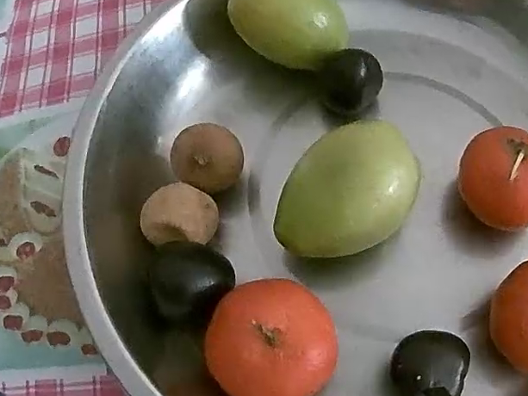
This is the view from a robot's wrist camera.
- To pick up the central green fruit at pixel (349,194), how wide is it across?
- It measures about 5.2 centimeters.
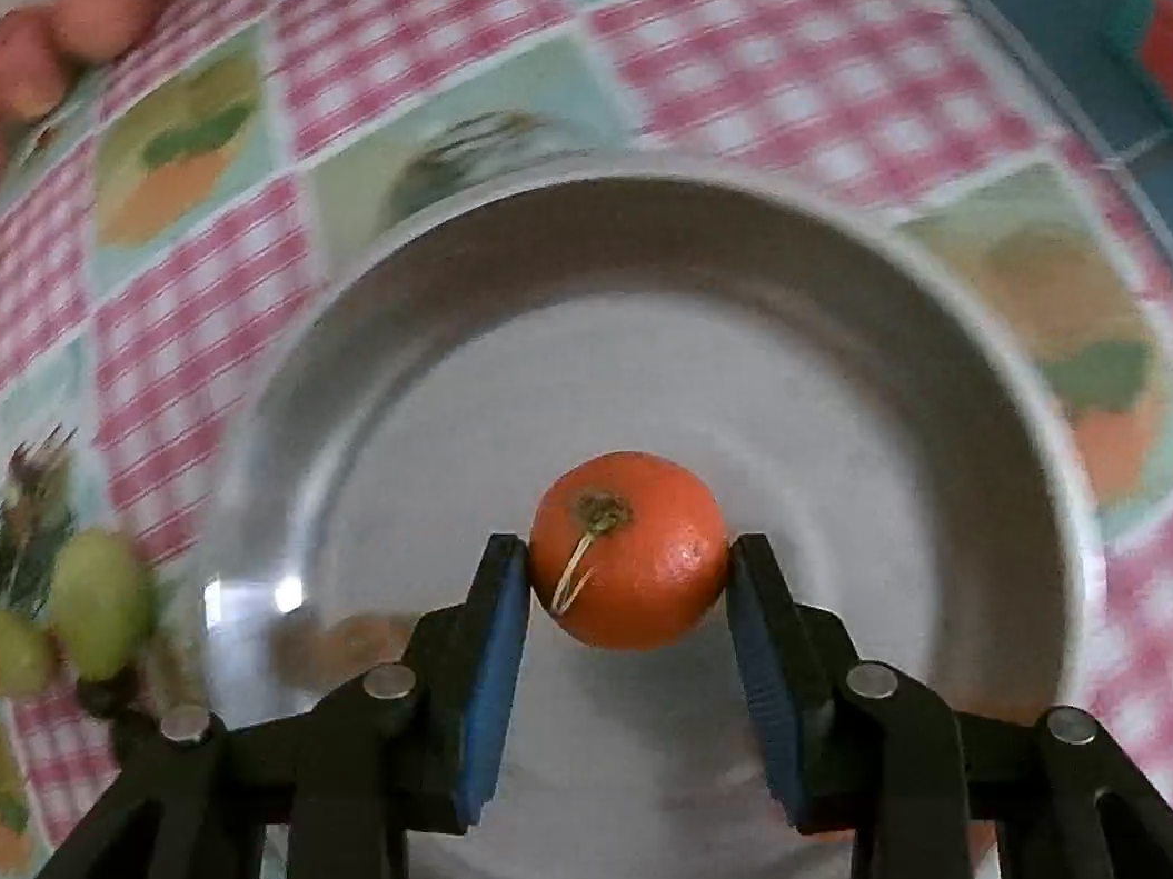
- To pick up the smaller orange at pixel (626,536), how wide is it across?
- It measures about 3.5 centimeters.
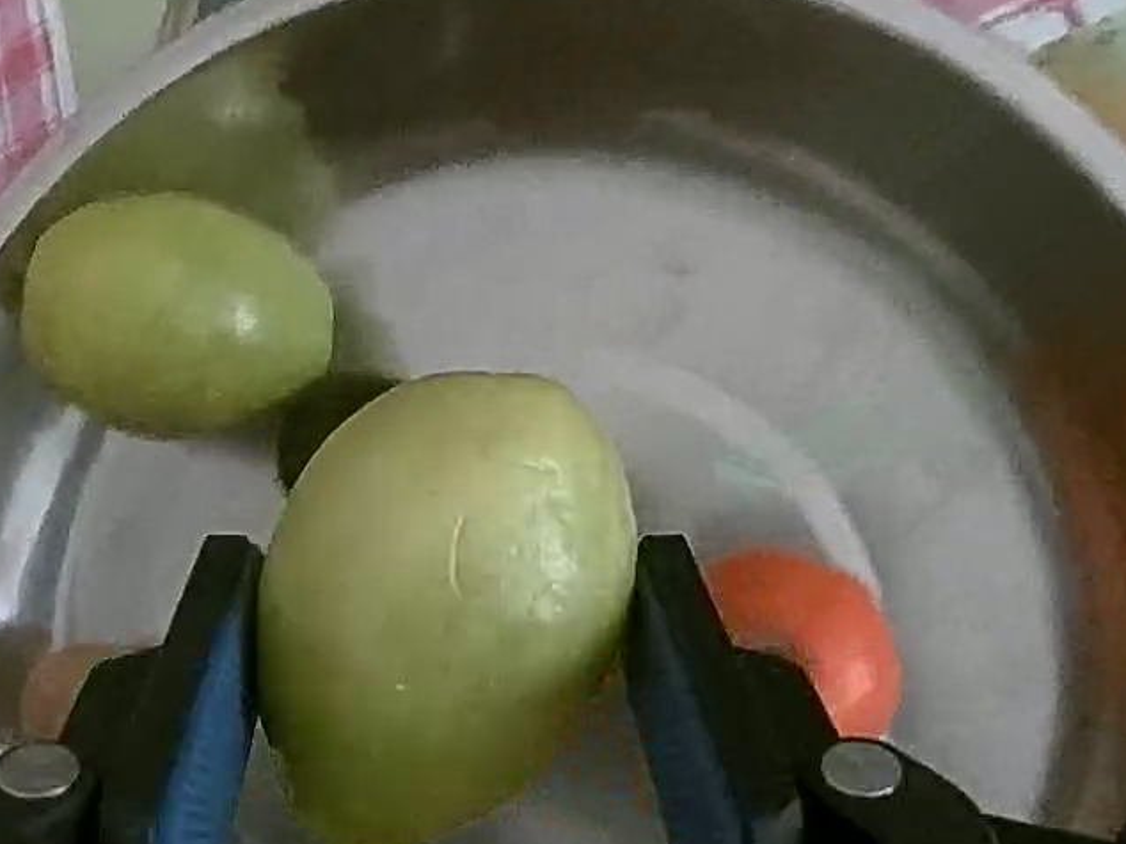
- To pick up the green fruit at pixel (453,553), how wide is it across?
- It measures about 3.7 centimeters.
